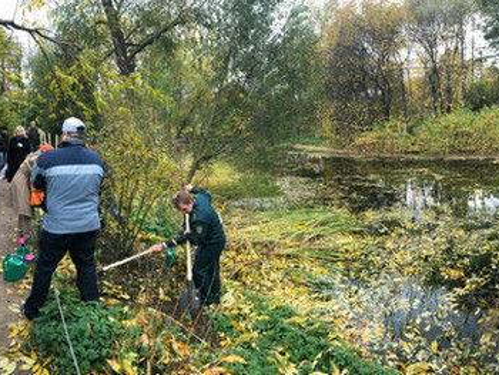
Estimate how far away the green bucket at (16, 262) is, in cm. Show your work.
Endpoints: (19, 243), (19, 281)
Physical size ≈ 33.8 cm
Size in pixels = 281 - 243 = 38 px
Focal length ≈ 500 px
Depth = focal length · physical size / size in pixels = 500 · 33.8 / 38 = 444.7 cm
